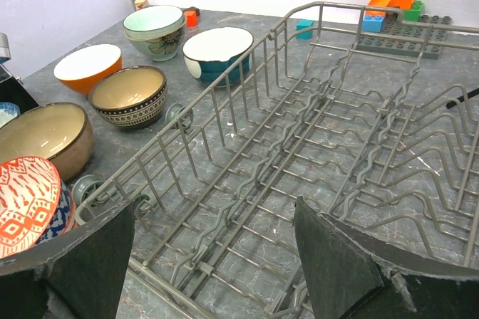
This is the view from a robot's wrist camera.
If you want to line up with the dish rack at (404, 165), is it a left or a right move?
right
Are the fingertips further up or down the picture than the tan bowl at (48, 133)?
down
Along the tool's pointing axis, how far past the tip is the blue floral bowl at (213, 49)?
~36.8 centimeters
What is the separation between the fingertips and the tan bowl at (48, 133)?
~37.7 centimeters
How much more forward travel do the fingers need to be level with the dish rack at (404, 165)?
~13.8 centimeters
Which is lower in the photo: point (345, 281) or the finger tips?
point (345, 281)
